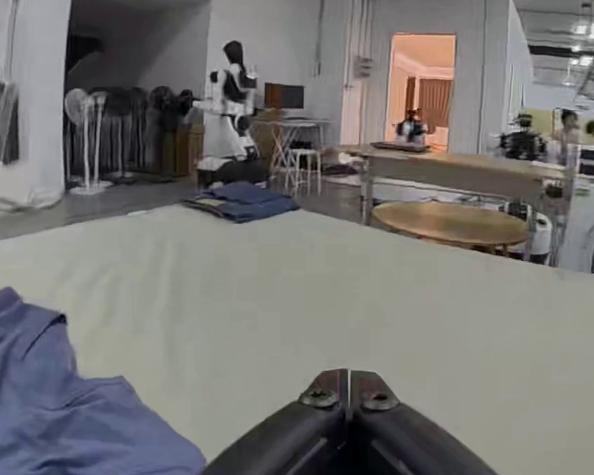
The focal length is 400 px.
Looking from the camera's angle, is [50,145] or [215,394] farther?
[50,145]

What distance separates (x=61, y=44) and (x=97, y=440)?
165.05 inches

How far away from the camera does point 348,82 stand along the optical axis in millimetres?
5841

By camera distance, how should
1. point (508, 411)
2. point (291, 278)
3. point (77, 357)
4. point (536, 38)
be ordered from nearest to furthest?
point (508, 411) → point (77, 357) → point (291, 278) → point (536, 38)

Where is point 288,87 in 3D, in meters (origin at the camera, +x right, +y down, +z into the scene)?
(-0.151, -2.131, 5.397)

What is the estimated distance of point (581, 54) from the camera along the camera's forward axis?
5.748 metres

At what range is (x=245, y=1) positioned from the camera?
15.906 feet

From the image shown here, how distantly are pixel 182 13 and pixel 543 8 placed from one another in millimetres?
6652

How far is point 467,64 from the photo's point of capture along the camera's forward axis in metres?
5.288

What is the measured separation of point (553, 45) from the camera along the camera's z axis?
19.767 feet

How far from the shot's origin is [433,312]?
570mm

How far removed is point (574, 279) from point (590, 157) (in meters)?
0.583

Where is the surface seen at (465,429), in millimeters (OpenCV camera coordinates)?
(154, 187, 329)

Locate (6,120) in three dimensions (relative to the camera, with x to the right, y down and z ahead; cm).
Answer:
(-294.8, -106.4, 321.7)

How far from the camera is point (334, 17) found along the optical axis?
18.329ft

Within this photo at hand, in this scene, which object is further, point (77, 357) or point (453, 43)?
point (453, 43)

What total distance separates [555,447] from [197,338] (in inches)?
16.08

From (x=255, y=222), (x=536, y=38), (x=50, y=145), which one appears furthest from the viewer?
(x=536, y=38)

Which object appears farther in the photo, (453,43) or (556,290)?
(453,43)

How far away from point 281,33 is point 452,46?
280.5 centimetres

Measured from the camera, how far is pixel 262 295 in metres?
0.602

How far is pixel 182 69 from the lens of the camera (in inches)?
190.65

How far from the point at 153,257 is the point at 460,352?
0.535 m
